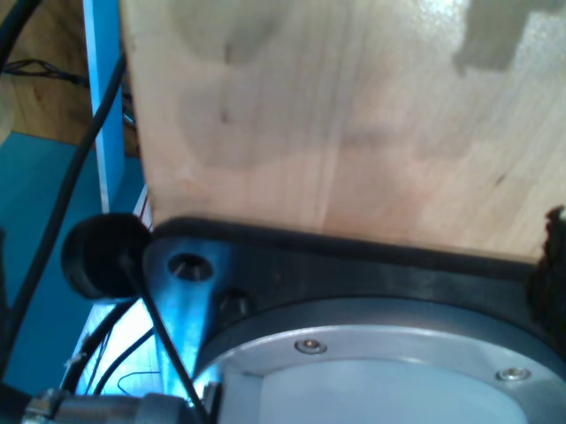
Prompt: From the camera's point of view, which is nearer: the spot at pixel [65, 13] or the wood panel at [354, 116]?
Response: Closer: the wood panel at [354, 116]

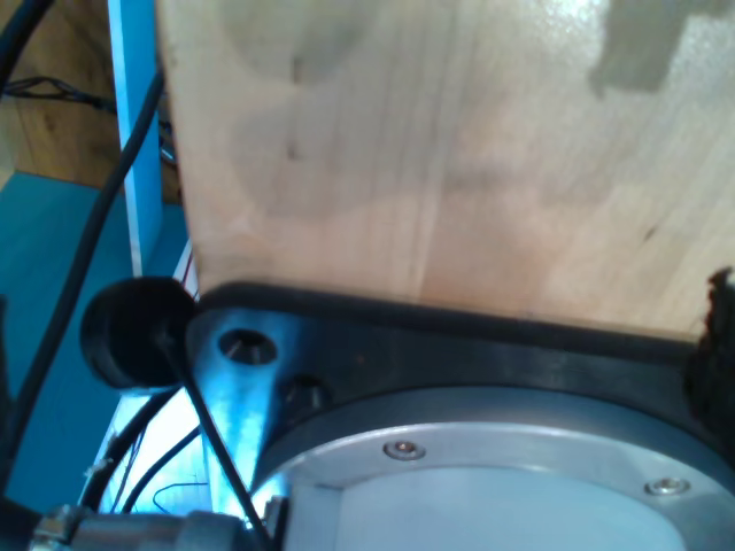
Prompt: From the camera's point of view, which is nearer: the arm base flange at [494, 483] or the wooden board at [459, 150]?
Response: Closer: the wooden board

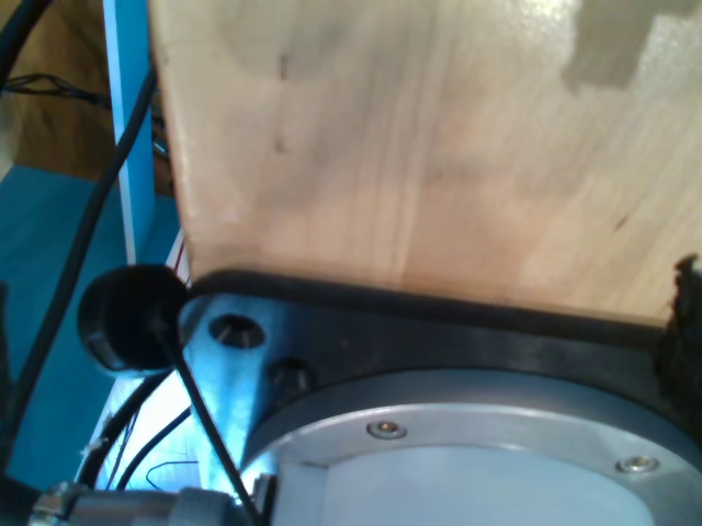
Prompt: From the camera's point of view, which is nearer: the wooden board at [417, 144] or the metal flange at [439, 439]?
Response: Closer: the wooden board

